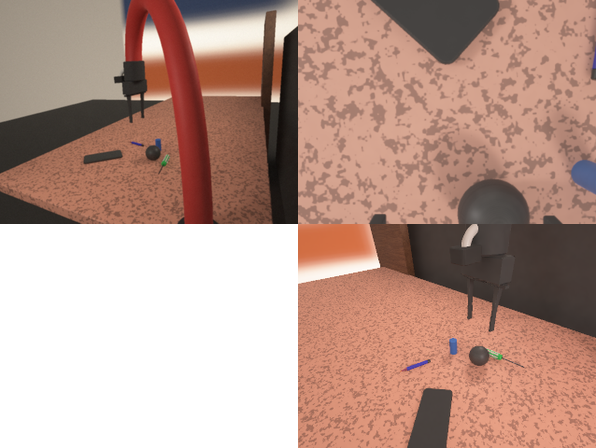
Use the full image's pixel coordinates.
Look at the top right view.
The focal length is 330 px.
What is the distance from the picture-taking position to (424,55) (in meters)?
0.289

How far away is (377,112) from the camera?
0.947 feet

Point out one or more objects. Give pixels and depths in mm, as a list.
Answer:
- ball (493, 216): 235 mm

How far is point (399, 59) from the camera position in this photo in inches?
11.36

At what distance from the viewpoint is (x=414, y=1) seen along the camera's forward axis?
280 millimetres

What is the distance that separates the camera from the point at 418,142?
0.949 feet

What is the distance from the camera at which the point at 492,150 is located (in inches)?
11.43

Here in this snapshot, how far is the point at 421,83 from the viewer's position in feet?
0.948

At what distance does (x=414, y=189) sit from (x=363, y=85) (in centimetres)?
10.1

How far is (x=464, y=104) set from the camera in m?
0.290

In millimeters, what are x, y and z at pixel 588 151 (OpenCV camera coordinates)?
(123, 34, 291)

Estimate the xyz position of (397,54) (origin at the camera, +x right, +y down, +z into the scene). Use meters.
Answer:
(-0.043, -0.050, 0.288)
